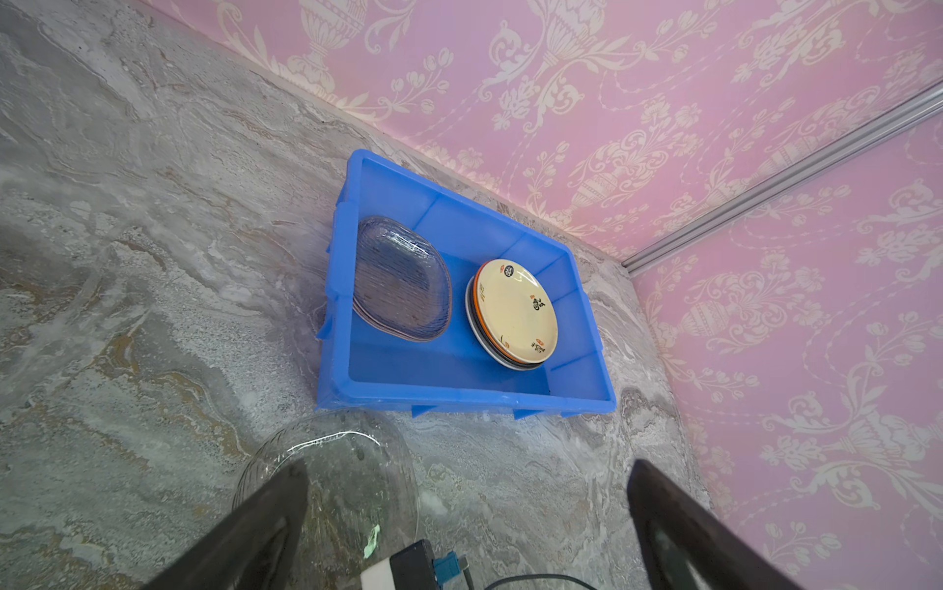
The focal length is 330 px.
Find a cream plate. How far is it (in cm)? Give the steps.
Pixel: (512, 302)
Opposite edges: (492, 260), (537, 362)
Apparent size = √((537 - 492)² + (362 - 260)²) = 111 px
Actual size ≈ 15.1 cm
Distance from the camera = focal length × actual size / apparent size = 330 × 15.1 / 111 = 44.9 cm
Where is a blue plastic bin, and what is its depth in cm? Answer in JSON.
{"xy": [381, 371], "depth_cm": 35.4}
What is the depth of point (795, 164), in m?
0.701
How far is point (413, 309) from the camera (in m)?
0.401
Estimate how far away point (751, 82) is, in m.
0.547
